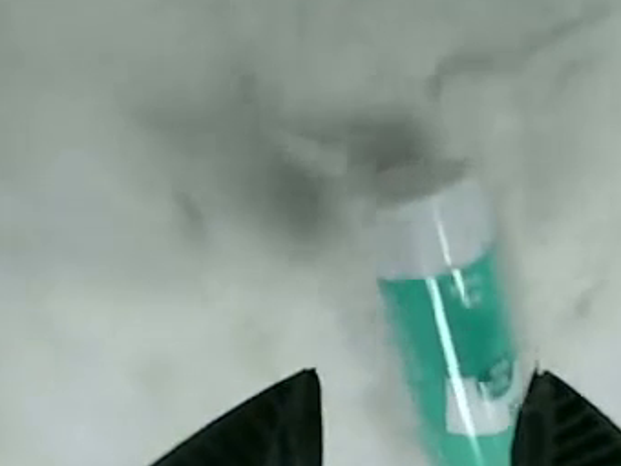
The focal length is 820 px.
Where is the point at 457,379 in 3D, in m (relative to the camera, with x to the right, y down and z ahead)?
(0.025, 0.025, 0.136)

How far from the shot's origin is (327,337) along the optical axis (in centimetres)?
14.9

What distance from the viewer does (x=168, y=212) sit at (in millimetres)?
141

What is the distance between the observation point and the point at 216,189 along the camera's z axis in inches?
5.54

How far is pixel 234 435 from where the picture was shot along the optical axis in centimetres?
11.8

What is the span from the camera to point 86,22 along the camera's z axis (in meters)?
0.132

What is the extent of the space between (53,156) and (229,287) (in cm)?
3.6

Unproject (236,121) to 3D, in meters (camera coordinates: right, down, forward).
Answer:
(-0.012, -0.018, 0.138)

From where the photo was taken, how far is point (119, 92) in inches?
5.32

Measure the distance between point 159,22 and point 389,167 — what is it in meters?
0.043

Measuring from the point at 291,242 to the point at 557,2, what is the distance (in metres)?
0.059

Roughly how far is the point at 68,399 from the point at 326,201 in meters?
0.058

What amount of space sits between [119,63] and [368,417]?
0.252ft

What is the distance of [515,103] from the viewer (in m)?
0.139

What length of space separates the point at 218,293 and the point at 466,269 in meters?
0.044

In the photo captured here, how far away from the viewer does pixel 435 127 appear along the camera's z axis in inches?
5.49

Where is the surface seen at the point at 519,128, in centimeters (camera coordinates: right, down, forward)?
(3.6, -1.8, 14.0)

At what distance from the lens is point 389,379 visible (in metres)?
0.153
